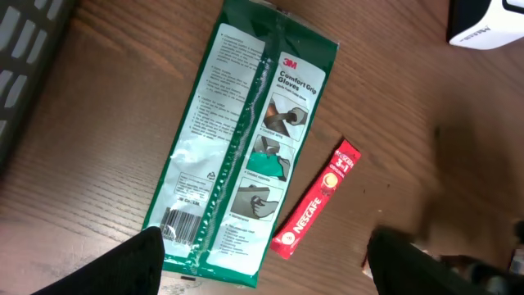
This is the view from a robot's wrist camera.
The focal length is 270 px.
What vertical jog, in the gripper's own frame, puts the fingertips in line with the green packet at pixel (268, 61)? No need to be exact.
3 centimeters up

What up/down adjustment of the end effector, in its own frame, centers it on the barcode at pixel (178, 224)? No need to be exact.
12 centimeters down

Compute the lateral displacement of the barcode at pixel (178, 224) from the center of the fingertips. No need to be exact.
9 centimeters left

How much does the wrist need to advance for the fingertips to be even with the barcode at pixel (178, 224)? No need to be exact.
About 14 centimeters

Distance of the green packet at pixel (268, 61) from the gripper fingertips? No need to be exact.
About 23 centimeters

